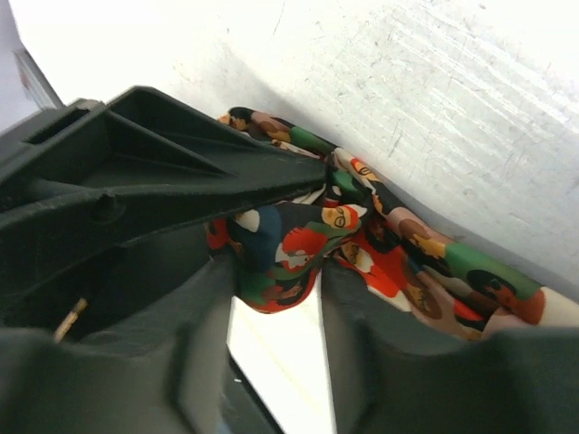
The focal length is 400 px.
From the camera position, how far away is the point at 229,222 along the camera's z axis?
0.474ft

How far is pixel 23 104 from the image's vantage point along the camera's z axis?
0.700 m

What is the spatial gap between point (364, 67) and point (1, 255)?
0.115 m

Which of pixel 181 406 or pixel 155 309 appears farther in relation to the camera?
pixel 155 309

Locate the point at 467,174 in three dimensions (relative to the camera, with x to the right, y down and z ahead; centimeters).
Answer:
(5.2, -1.3, 11.9)

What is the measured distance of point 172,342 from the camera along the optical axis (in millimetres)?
69

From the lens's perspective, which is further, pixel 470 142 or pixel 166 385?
pixel 470 142

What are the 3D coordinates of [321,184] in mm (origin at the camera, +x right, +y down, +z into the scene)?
(12, -12, 150)

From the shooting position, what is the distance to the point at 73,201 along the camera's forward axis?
0.099 metres

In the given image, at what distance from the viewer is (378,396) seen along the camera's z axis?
61 mm

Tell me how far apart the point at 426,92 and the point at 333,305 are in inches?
2.67

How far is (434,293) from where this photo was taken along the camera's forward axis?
13.1 centimetres

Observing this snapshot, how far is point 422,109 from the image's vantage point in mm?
122

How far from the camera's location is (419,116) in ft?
0.407

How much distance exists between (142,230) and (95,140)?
3.8cm

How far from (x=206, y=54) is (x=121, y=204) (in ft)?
0.409

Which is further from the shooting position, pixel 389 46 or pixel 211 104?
pixel 211 104

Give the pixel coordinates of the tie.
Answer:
(413, 262)
